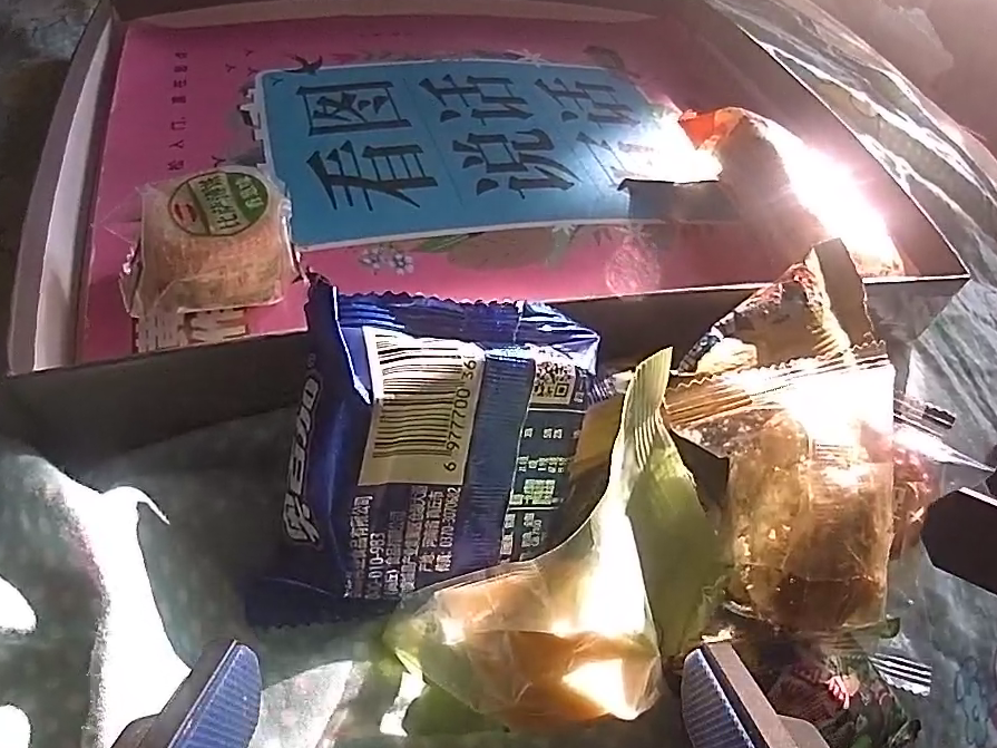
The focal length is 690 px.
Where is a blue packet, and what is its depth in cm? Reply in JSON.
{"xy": [438, 416], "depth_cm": 12.6}
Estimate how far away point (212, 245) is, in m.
0.152
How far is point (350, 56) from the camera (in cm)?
25.1
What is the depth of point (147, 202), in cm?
15.1
